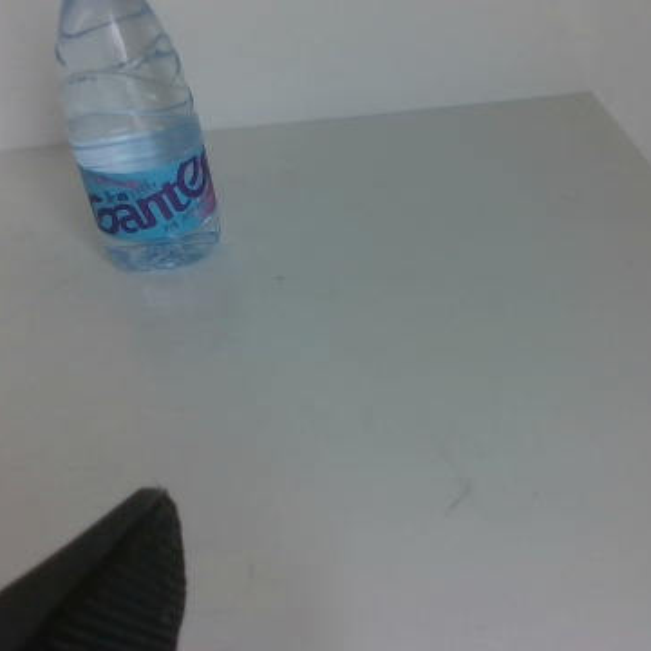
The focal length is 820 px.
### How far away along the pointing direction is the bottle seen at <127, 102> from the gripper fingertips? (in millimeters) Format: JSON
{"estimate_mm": 318}

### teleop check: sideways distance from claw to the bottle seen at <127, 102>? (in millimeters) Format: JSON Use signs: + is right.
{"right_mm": -135}

